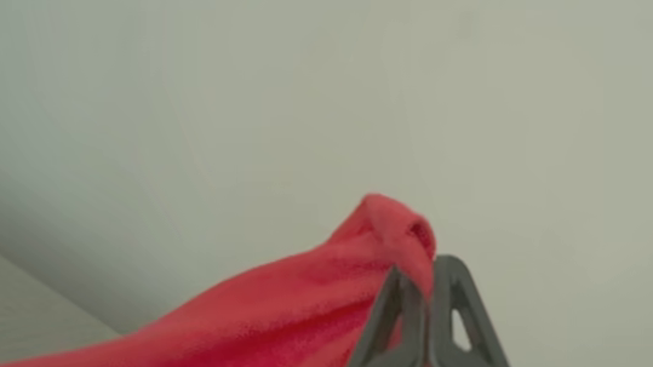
Input: quick check: pixel (114, 15) or pixel (588, 213) closer to cam?
A: pixel (588, 213) B: pixel (114, 15)
Output: A: pixel (588, 213)
Input: quick check: pixel (33, 191) or pixel (263, 194) closer to cam?
A: pixel (33, 191) B: pixel (263, 194)
Output: B: pixel (263, 194)
Input: quick check: pixel (22, 6) or pixel (348, 61) closer to cam?
A: pixel (348, 61) B: pixel (22, 6)
Output: A: pixel (348, 61)
